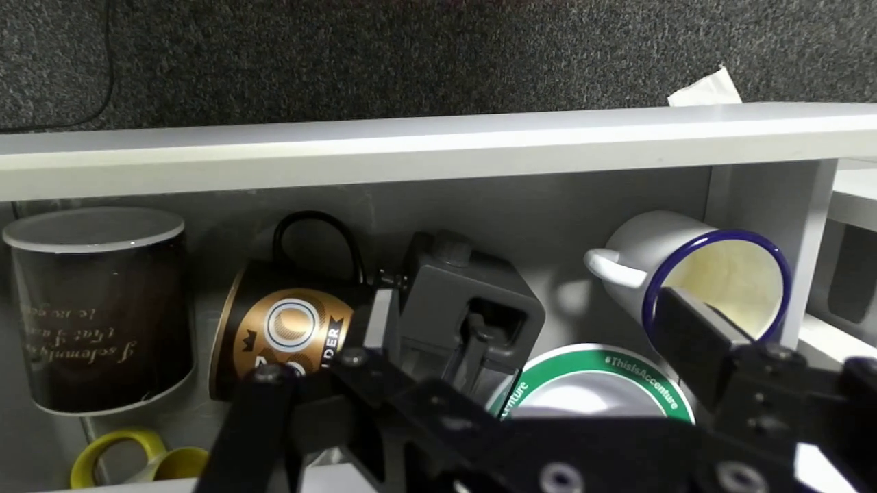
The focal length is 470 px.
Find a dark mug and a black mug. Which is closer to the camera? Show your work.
Dark mug: pixel (297, 310), depth ≈ 26.9 cm
Black mug: pixel (99, 255), depth ≈ 24.4 cm
Depths: 24.4 < 26.9
Answer: black mug
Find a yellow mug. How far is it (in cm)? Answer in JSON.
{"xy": [172, 464], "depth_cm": 33.1}
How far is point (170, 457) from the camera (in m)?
0.331
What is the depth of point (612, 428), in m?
0.085
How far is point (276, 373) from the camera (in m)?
0.109
